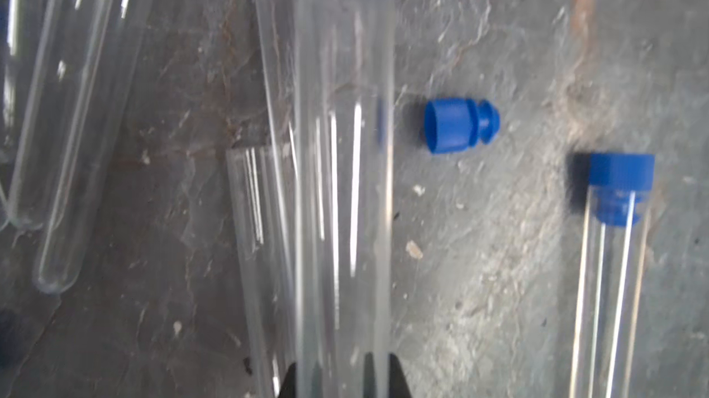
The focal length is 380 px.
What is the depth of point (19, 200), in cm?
13.3
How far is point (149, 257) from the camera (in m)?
0.132
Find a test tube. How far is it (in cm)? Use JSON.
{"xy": [621, 172], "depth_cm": 10.7}
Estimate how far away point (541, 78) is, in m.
0.118
